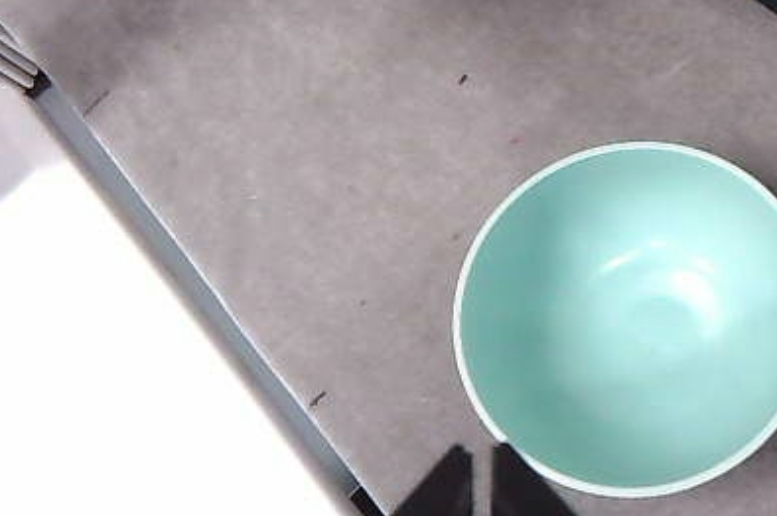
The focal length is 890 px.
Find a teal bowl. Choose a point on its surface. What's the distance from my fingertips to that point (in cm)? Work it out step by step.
Where the fingertips would meet: pixel (484, 474), depth: about 12.3 cm
Teal bowl: pixel (639, 298), depth: about 34.5 cm
Forward = object depth - fingertip depth = 34.5 - 12.3 = 22.2 cm
Right of the fingertips: about 6.2 cm
Down from the fingertips: about -1.5 cm
Straight-line distance = sqrt(forward^2 + right^2 + down^2) = sqrt(22.2^2 + 6.2^2 + (-1.5)^2) = 23.1 cm
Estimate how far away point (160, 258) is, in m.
0.433
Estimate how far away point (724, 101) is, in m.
0.361
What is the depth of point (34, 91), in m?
0.513
